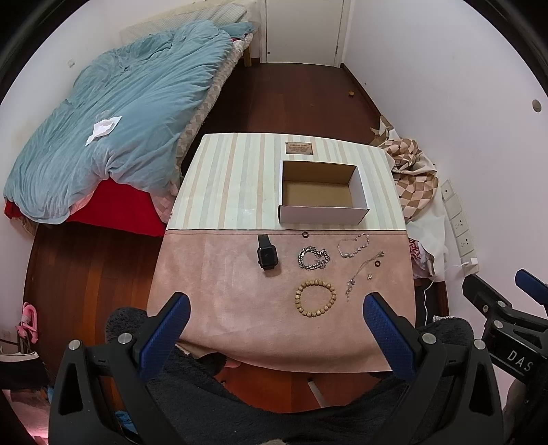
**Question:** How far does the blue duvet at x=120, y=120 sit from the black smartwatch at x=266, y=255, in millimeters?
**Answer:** 541 mm.

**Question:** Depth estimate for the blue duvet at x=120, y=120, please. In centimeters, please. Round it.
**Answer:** 40 cm.

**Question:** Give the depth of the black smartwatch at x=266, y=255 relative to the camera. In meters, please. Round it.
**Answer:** 0.37 m.

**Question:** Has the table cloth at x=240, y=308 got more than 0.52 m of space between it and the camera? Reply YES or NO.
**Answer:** NO.

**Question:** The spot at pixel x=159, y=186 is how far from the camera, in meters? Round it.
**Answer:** 0.49 m.

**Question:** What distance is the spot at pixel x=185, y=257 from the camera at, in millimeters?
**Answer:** 415 mm.

